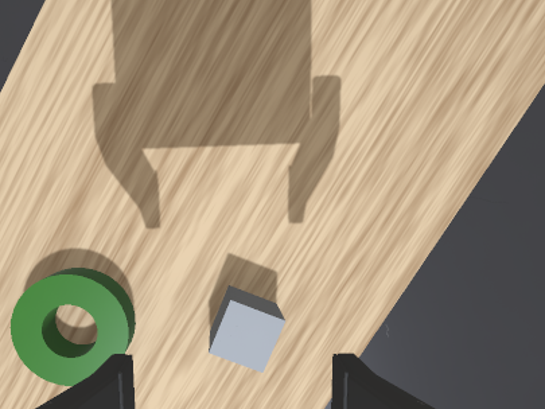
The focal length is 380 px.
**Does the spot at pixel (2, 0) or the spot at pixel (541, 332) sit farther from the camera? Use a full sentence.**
Depth comparison of the spot at pixel (2, 0) and the spot at pixel (541, 332): the farther is the spot at pixel (541, 332).

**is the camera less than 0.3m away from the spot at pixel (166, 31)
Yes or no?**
yes

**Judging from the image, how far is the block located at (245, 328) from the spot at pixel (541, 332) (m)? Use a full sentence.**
Measured in 3D, the distance from the block located at (245, 328) to the spot at pixel (541, 332) is 0.196m.

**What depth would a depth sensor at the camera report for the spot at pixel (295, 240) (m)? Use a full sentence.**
The z-distance from the camera to the spot at pixel (295, 240) is 0.234m.

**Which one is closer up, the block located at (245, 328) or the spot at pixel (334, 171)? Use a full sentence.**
Between the block located at (245, 328) and the spot at pixel (334, 171), the one closer to the camera is the block located at (245, 328).

